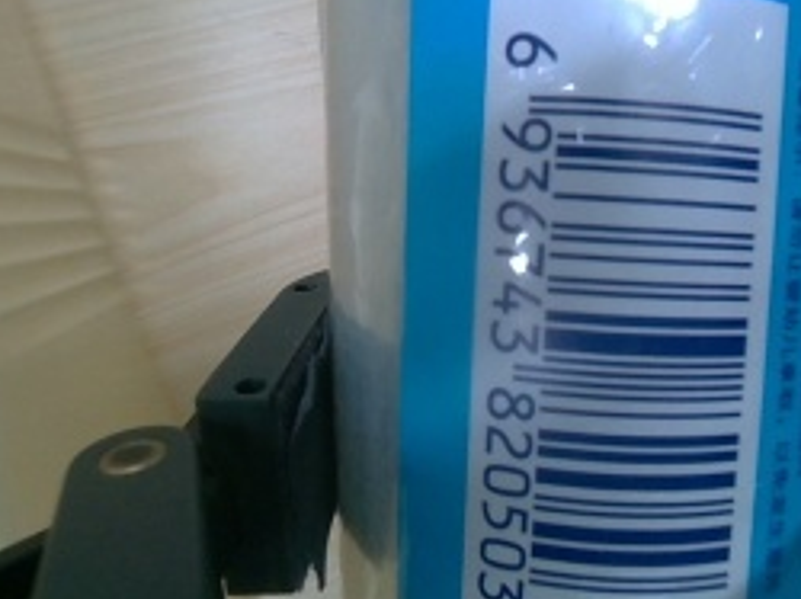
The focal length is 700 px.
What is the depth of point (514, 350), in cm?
6.4
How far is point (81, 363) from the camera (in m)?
0.241
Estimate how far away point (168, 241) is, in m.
0.243
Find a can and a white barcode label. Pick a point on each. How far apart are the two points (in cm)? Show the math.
Can: pixel (584, 43), depth ≈ 6.1 cm
White barcode label: pixel (635, 65), depth ≈ 6.1 cm
Gap in the image plane ≈ 0.5 cm
Depth gap = 6.1 - 6.1 = 0.0 cm
Straight-line distance = √(gap in the image plane² + depth gap²) = √(0.5² + 0.0²) = 0.5 cm
